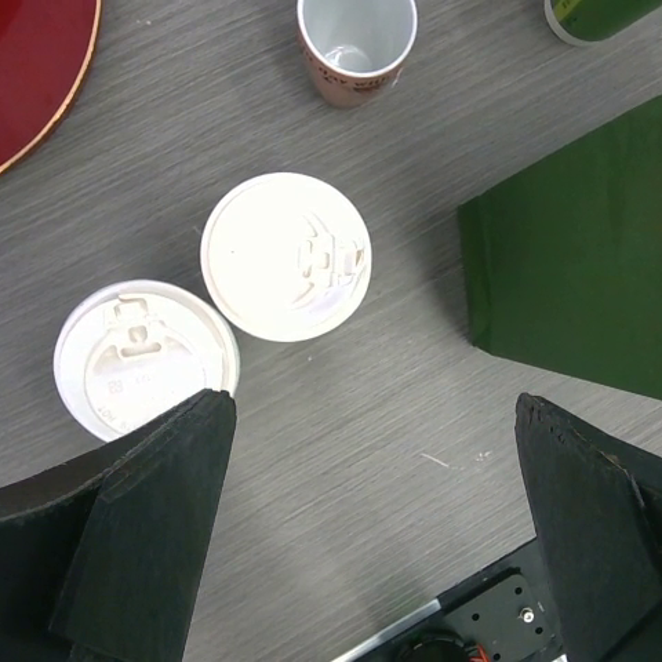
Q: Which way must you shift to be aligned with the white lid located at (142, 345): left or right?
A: left
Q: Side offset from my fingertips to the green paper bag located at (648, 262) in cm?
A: 10.3 cm right, more or less.
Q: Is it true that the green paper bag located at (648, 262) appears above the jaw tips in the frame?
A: Yes.
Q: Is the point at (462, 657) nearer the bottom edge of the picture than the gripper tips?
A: Yes.
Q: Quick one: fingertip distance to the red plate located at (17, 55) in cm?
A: I'd put it at 37.1 cm.
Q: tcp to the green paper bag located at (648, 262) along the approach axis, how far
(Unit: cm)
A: Estimated 6.7 cm.
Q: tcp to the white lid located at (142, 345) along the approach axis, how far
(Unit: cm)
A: 8.9 cm along the approach axis.
